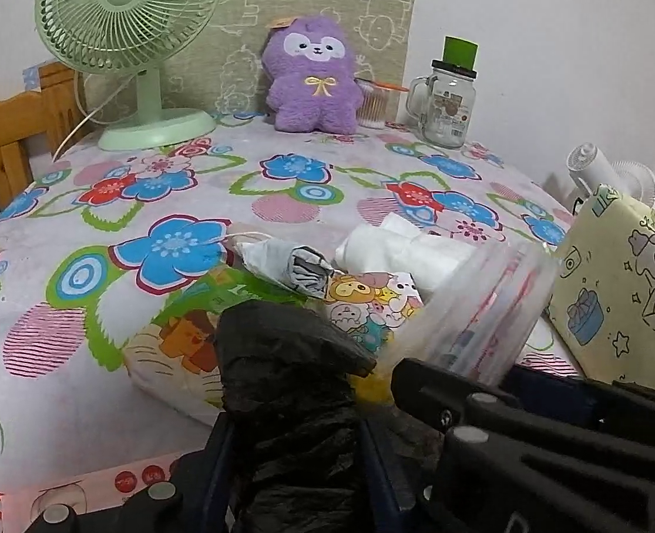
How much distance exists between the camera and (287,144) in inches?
17.12

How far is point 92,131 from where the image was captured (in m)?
0.51

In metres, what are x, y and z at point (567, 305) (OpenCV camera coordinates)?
(0.156, 0.017, 0.197)

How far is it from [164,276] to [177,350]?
0.09m

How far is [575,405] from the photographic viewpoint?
9.8cm

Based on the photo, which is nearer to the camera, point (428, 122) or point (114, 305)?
point (114, 305)

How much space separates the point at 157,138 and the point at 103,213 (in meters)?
0.19

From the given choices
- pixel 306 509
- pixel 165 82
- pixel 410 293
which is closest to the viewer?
pixel 306 509

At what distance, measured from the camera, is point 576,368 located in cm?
18.2

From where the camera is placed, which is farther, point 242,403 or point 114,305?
point 114,305

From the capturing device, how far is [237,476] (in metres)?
0.09

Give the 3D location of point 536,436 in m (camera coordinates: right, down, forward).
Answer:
(0.044, 0.032, 0.059)

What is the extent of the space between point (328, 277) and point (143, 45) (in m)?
0.36

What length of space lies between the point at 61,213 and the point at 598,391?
0.38 m

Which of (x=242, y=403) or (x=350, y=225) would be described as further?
(x=350, y=225)

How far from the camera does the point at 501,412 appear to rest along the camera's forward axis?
0.07 m

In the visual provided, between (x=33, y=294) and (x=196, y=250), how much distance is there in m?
0.12

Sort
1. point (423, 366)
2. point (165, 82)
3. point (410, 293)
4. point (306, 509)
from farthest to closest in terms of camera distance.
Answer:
1. point (165, 82)
2. point (410, 293)
3. point (423, 366)
4. point (306, 509)

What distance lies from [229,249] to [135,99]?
48.9cm

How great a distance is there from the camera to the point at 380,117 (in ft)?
1.85

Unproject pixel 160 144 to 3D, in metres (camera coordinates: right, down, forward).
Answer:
(-0.206, -0.164, 0.409)

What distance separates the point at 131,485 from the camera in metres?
0.09

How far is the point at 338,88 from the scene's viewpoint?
473 millimetres
